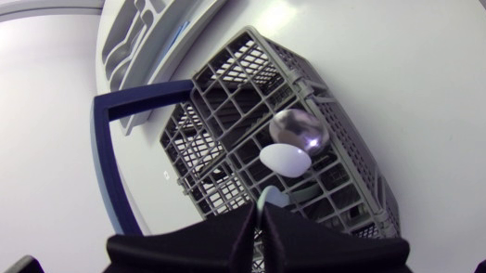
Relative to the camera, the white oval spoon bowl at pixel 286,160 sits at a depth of 107 mm.
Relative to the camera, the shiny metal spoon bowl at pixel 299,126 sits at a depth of 105 mm.
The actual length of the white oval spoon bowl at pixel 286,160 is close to 26 mm.
